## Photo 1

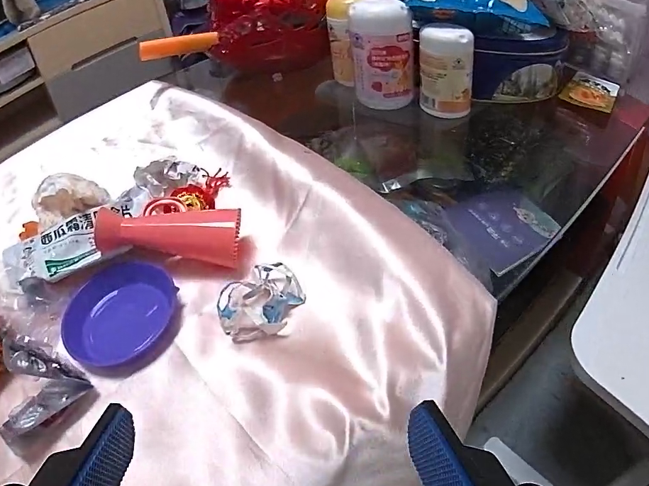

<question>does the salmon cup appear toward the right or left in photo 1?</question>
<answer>left</answer>
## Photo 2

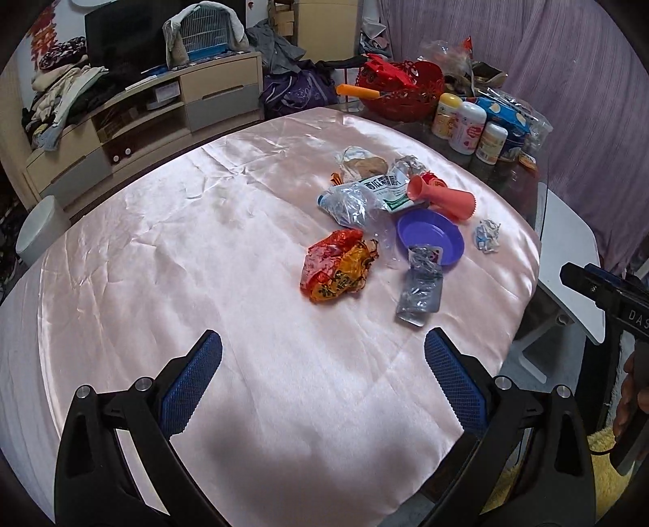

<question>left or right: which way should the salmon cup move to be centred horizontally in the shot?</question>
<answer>left</answer>
